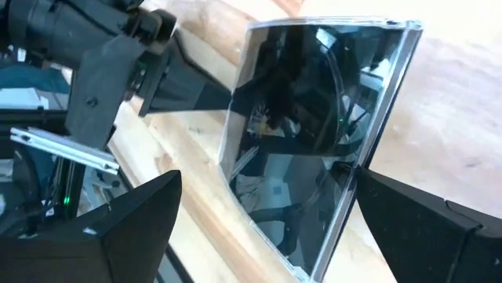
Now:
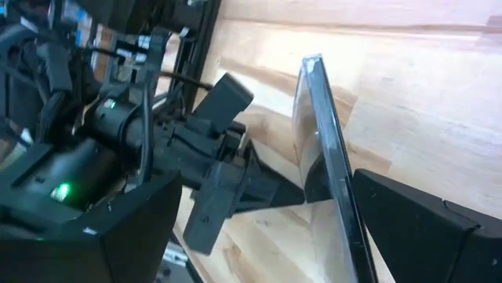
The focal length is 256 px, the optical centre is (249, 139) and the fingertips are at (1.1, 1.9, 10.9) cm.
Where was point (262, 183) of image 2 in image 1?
[185, 79]
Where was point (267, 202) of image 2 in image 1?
[191, 103]
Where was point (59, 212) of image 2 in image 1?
out of view
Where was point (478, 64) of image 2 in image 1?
out of view
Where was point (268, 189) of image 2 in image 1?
[192, 87]
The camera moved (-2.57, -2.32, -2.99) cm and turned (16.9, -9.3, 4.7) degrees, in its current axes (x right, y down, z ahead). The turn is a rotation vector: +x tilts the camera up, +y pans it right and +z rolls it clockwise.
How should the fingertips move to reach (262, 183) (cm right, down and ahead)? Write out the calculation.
In image 1: (185, 79)
Lens distortion: small
With the camera's turn undone = (185, 79) rotated by (-16.9, 9.3, -4.7) degrees = (228, 160)
Shift in x = 228 - 262 = -34 px
Pixels from centre = 228 - 249 = -21 px
Depth = (focal length * move right - pixels from centre * move ahead) / shift = (256 * (-2.57) - (-21) * (-2.99)) / (-34) = (-657.92 - 62.79) / (-34) = -720.71 / (-34) = 21.2 cm
Right of the camera = (x - centre x) * depth / focal length = (262 - 249) * 21.2 / 256 = 1.1 cm
Down from the camera = (y - centre y) * depth / focal length = (183 - 139) * 21.2 / 256 = 3.6 cm
From the fingertips = (right, down, depth) - fingertips = (1.1, 3.6, 21.2) - (1.1, 1.9, 10.9) = (0.0, 1.7, 10.3) cm
Would the fingertips close on that exact spot? no
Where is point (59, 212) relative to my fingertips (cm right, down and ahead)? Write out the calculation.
In image 1: out of view, so can't triangulate
Depth by eye ≈ 14.6 cm
Right of the camera ≈ -11.0 cm
Down from the camera ≈ 4.2 cm
From the fingertips = (right, down, depth) - fingertips = (-11.0, 4.2, 14.6) - (1.1, 1.9, 10.9) = (-12.1, 2.3, 3.7) cm
Would the fingertips close on that exact spot? no
